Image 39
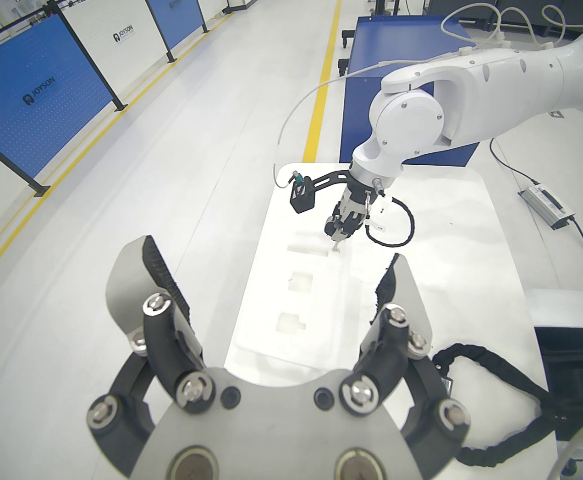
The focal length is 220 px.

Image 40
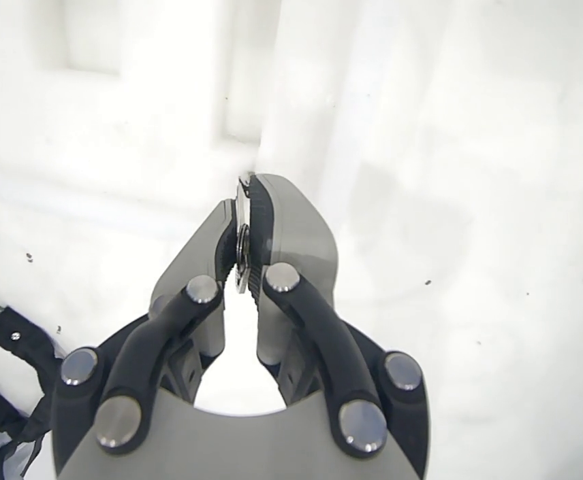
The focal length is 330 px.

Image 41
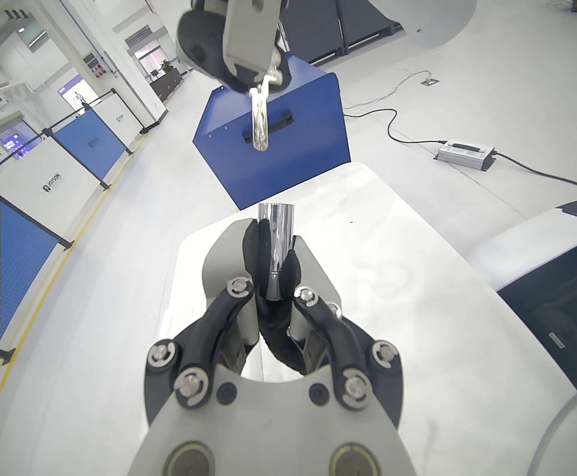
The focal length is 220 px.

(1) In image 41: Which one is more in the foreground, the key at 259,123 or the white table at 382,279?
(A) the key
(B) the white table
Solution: A
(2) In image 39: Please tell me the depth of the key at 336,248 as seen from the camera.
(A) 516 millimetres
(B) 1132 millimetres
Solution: A
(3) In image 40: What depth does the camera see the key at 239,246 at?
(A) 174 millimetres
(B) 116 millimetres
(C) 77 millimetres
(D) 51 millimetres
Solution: B
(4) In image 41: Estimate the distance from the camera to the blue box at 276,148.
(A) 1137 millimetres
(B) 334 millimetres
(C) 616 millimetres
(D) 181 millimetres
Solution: C
